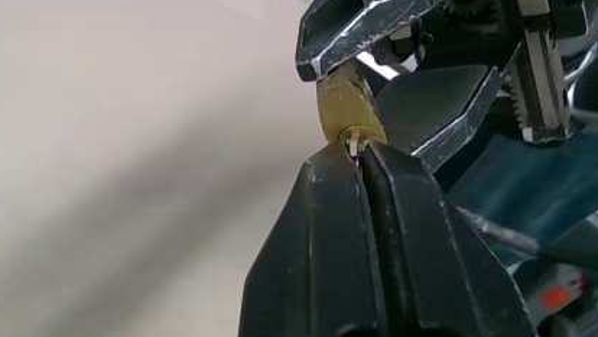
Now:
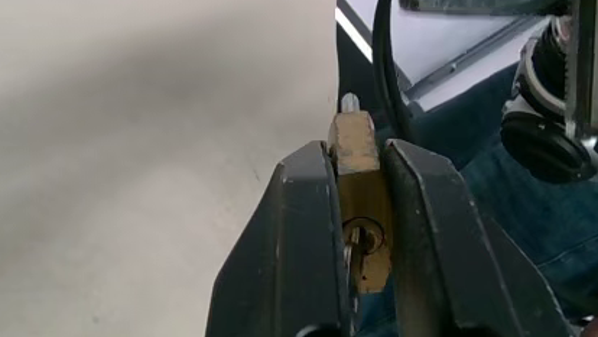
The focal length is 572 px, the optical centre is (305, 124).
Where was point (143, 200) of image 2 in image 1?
[176, 275]
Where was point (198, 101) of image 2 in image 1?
[208, 171]
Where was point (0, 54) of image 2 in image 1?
[21, 180]
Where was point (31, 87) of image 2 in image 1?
[53, 202]
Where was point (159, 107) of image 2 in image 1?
[173, 186]
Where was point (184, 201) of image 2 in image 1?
[214, 266]
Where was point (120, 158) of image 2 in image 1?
[147, 242]
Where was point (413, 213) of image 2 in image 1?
on the gripper
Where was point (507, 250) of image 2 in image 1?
on the gripper
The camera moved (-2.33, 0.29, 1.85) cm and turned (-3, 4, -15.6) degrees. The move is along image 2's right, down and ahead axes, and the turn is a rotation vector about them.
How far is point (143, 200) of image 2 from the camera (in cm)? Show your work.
Match in image 1: (176, 275)
Lens distortion: small
Without the rotation = (176, 275) rotated by (3, -4, 15.6) degrees = (103, 201)
Parallax in x = 103 - 143 = -40 px
Pixels from centre = 103 - 305 = -202 px
Depth = (focal length * move right - pixels from centre * move ahead) / parallax = (572 * (-2.33) - (-202) * 1.85) / (-40) = (-1332.76 - (-373.7)) / (-40) = -959.06 / (-40) = 24.0 cm
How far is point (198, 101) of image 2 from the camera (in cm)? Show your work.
Match in image 1: (208, 171)
Lens distortion: small
Without the rotation = (208, 171) rotated by (3, -4, 15.6) degrees = (162, 108)
Parallax in x = 162 - 198 = -36 px
Pixels from centre = 162 - 305 = -143 px
Depth = (focal length * move right - pixels from centre * move ahead) / parallax = (572 * (-2.33) - (-143) * 1.85) / (-36) = (-1332.76 - (-264.55)) / (-36) = -1068.21 / (-36) = 29.7 cm
